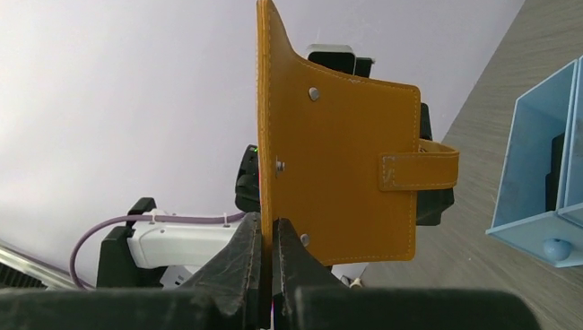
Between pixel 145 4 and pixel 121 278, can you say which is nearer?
pixel 121 278

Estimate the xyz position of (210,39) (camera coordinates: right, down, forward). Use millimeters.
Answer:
(-161, -247, 768)

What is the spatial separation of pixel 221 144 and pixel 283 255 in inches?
28.63

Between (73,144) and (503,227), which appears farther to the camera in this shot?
(73,144)

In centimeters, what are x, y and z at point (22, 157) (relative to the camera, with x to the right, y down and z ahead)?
(-58.0, -1.7, 80.9)

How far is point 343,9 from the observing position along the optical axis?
0.761 m

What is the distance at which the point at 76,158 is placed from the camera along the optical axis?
31.91 inches

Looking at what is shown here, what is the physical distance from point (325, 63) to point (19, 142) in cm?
76.4

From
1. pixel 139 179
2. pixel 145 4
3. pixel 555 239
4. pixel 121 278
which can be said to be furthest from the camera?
pixel 139 179

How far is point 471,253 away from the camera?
1.610 feet

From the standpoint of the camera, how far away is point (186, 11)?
0.758 meters

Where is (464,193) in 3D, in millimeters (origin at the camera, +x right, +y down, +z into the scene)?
(253, 42, 577)

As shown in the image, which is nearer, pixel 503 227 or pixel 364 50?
pixel 503 227

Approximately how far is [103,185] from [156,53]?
0.999 ft

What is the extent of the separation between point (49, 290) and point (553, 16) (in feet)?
2.364

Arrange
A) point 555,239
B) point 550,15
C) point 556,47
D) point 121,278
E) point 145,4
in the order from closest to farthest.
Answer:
point 555,239
point 121,278
point 556,47
point 550,15
point 145,4

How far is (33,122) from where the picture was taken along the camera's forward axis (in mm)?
795

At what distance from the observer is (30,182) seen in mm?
820

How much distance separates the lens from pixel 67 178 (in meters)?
0.819

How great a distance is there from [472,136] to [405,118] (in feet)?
1.669

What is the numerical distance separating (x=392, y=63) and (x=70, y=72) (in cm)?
65.1

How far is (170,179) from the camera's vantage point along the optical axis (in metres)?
0.821

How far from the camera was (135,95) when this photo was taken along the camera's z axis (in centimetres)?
78.7
